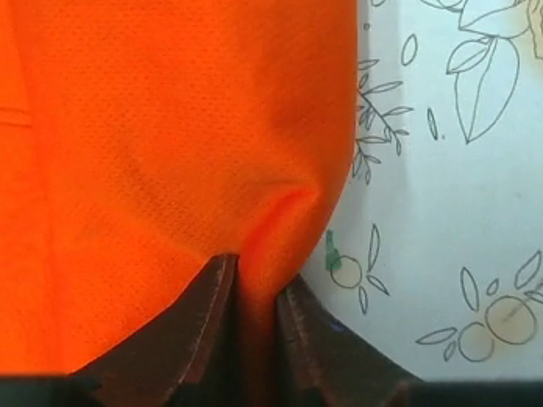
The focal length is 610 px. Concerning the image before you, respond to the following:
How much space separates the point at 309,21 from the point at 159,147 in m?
0.041

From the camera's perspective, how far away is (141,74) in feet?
0.426

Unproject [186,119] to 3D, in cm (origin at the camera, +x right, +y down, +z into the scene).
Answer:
(-1.8, -1.8, 12.9)

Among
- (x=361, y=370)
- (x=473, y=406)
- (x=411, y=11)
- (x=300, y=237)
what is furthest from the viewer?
(x=411, y=11)

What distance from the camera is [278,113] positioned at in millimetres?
126

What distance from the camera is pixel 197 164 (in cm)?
13.0

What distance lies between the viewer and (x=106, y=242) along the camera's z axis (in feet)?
0.458

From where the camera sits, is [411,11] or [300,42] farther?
[411,11]

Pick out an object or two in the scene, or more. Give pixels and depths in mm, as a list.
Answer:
- orange cloth (85, 55): 131 mm

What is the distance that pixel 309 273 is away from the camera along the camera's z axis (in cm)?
15.7

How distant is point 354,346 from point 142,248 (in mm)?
63

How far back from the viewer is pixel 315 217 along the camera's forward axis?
128 mm

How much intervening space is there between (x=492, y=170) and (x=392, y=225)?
0.027m

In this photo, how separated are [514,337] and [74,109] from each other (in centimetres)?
11.8

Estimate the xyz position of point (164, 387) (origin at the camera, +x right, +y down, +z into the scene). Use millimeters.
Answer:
(-13, 22, 74)

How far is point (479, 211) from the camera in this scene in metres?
0.151

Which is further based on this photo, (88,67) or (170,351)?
(88,67)

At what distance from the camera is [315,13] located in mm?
129
